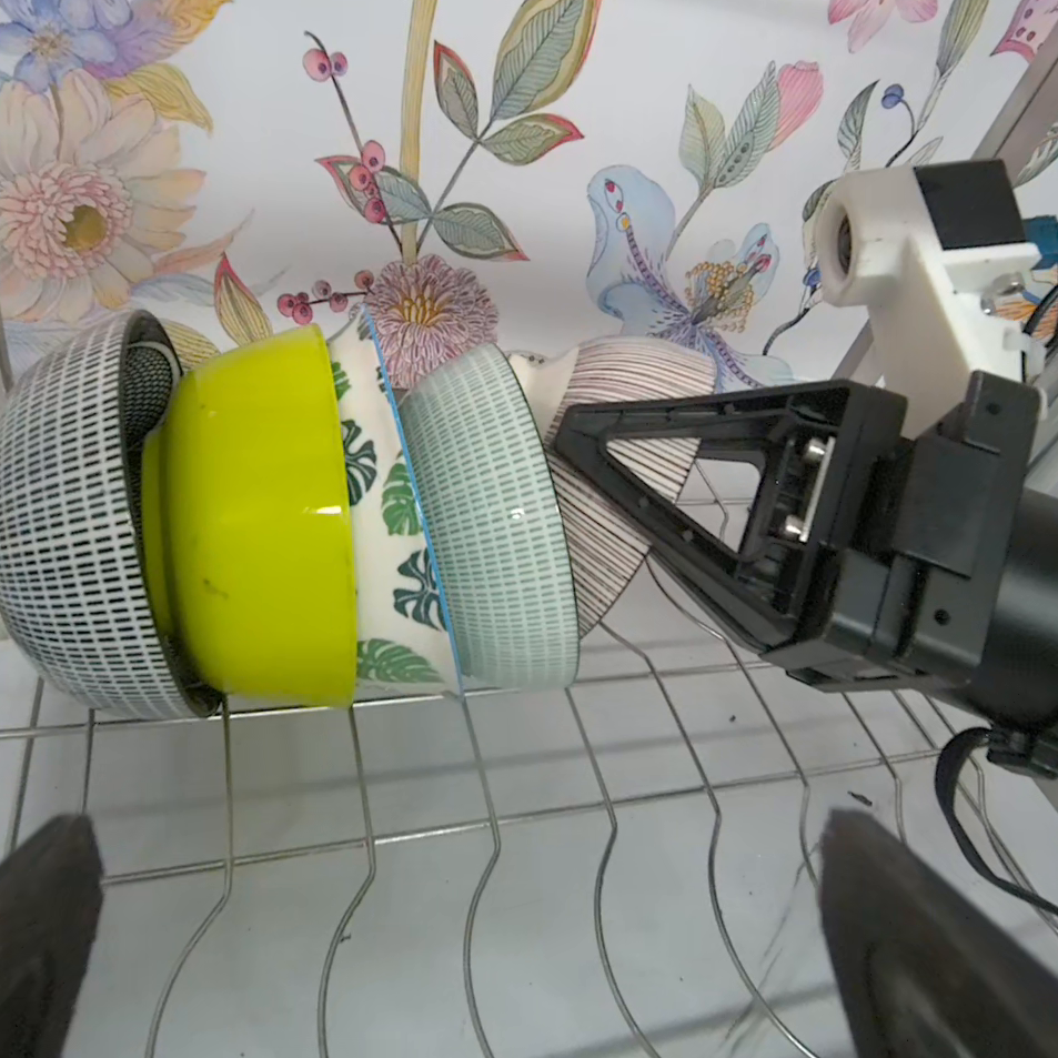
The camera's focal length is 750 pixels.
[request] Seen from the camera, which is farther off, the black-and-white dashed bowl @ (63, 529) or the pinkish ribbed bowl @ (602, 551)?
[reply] The pinkish ribbed bowl.
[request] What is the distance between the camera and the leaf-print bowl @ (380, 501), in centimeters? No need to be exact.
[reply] About 19 centimeters.
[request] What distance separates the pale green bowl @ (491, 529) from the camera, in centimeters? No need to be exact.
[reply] About 21 centimeters.
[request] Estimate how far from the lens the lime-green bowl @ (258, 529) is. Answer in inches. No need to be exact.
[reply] About 7 inches.
